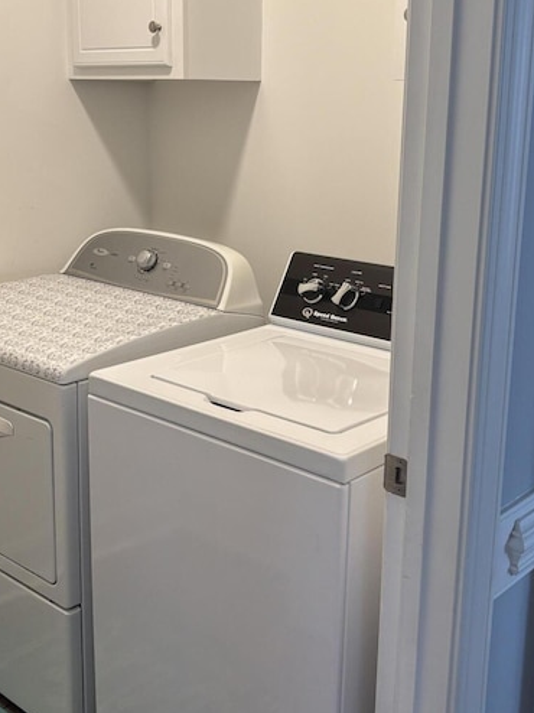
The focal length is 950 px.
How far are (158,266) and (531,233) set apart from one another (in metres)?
1.37

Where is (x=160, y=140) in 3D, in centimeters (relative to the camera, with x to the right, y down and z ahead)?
(-32, -64, 278)

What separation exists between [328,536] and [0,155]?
57.8 inches

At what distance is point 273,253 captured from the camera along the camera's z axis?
2.61 m

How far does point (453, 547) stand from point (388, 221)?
125cm

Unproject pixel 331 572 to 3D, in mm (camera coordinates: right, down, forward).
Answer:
(100, 335, 1502)

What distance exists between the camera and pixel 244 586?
64.8 inches

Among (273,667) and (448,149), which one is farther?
(273,667)

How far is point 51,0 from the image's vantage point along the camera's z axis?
8.05ft

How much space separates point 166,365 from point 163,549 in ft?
1.17

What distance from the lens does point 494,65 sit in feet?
3.47

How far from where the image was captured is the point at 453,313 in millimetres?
1151

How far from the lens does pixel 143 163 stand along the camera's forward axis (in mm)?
2815

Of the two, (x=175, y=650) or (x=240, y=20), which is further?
(x=240, y=20)

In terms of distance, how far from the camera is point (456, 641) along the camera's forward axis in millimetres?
1262

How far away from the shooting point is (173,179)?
9.14ft

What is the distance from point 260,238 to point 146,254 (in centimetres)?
36

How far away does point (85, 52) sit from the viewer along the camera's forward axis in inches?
97.1

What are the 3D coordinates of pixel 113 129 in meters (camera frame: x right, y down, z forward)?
(-0.44, -0.66, 2.69)

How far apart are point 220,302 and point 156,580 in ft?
2.33

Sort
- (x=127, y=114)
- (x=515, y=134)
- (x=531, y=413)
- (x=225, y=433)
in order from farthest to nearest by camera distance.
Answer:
(x=127, y=114) > (x=225, y=433) > (x=531, y=413) > (x=515, y=134)

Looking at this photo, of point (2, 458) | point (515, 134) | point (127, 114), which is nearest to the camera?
point (515, 134)

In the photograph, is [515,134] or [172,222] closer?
[515,134]
